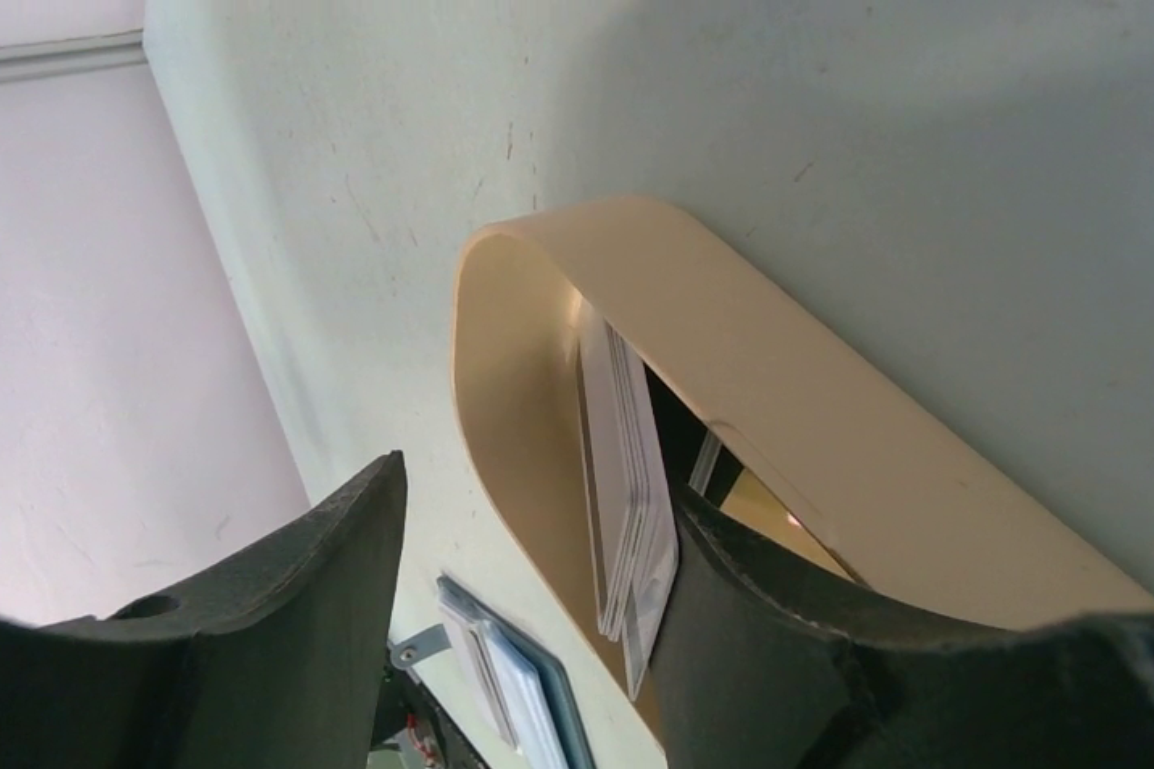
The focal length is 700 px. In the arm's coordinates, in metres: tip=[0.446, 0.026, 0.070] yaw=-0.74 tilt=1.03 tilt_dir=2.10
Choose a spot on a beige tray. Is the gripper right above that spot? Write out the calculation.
Beige tray: pixel (927, 523)
Spot straight below the gripper: (710, 382)
Error right in the image ≈ 0.066 m
Error up in the image ≈ 0.027 m, after correcting for the viewing angle (in raw pixels, the point is below the landing spot)
Image right, in the arm's axes = (cos(yaw), sin(yaw)) = (cos(-0.74), sin(-0.74)) = (0.738, -0.674)
Image up, in the arm's axes = (-sin(yaw), cos(yaw)) = (0.674, 0.738)
Move = error right × image right + error up × image up = 0.066 × (0.738, -0.674) + 0.027 × (0.674, 0.738) = (0.067, -0.025) m
New position = tip + move = (0.446, 0.026) + (0.067, -0.025) = (0.513, 0.001) m
Distance to move = √(0.067² + (-0.025)²) = 0.072 m
Lined up (within 0.02 m)? 0.072 ≥ 0.02, so no
